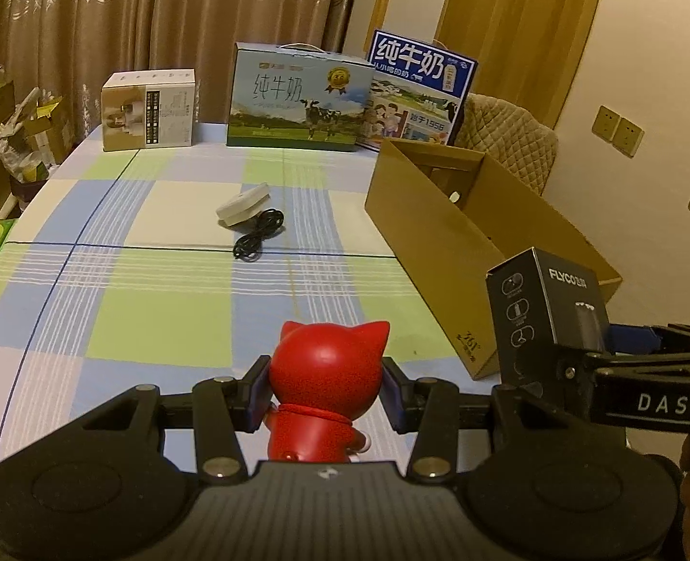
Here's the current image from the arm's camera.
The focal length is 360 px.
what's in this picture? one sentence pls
A gripper's view of a table with a checked cloth, holding a red cat-eared figurine between its jaws, with several boxes and a black cable on the table.

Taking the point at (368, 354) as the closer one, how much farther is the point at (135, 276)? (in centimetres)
22.7 cm

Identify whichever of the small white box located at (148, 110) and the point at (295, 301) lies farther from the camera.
the small white box located at (148, 110)

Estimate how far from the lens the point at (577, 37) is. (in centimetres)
70.6 cm

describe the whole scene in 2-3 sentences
A black gripper is at the bottom of the frame with a red cat-eared figurine between its jaws, over a table covered in a blue, green and cream checked cloth. An open cardboard box and a black FLYCO box are on the right, a white item and a coiled black cable are mid-table, and printed cartons stand at the far end. Behind the table are brown curtains, a quilted chair back and a pale wall with two outlet plates.

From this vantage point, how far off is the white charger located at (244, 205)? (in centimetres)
42.7 cm

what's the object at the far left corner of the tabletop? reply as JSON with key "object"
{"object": "white and tan product box"}

